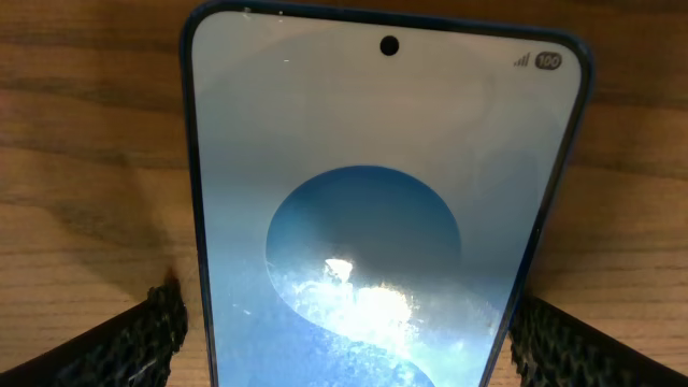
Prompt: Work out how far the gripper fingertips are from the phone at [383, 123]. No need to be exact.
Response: 0.05 m

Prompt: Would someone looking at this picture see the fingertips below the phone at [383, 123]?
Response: yes

